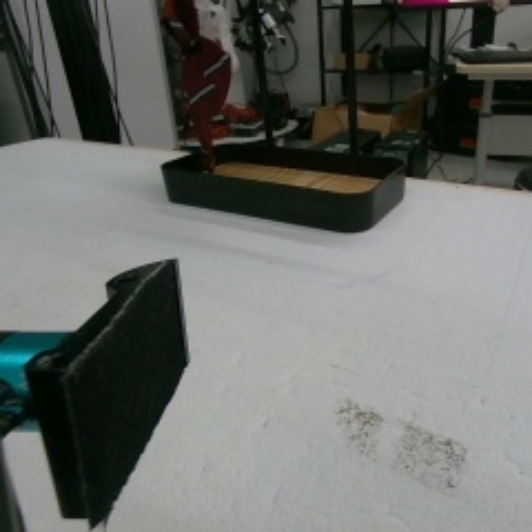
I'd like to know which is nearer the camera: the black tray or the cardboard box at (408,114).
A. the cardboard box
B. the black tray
B
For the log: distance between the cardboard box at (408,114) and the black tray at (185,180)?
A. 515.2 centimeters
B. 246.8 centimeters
B
